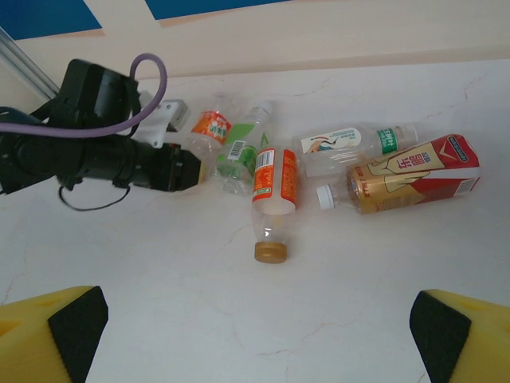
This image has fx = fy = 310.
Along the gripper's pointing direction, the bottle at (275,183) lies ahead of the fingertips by 29.9 cm.
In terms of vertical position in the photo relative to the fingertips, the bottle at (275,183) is further up.
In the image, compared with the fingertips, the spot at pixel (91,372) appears lower.
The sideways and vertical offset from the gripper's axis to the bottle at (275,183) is 2.4 cm right and 10.0 cm down.
